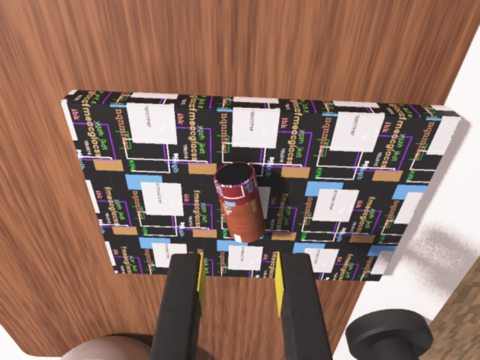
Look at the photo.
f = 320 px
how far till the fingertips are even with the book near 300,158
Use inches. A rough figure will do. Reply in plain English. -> The fingertips would draw level with the book near 300,158 after a forward move of 3 in.
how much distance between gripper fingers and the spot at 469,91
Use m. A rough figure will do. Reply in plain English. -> The spot at 469,91 sits 0.18 m from the gripper's fingertips.
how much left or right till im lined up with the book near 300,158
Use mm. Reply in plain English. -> The lateral shift required before the jaws line up with the book near 300,158 is 39 mm to the right.
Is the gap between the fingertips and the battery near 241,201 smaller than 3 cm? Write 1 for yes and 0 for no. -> 0
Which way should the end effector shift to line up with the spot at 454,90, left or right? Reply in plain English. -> The side of the gripper that the spot at 454,90 is on is the right.
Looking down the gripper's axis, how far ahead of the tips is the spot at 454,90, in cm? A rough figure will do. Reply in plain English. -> Looking down the gripper's axis, the fingertips are behind the spot at 454,90 by 10 cm.
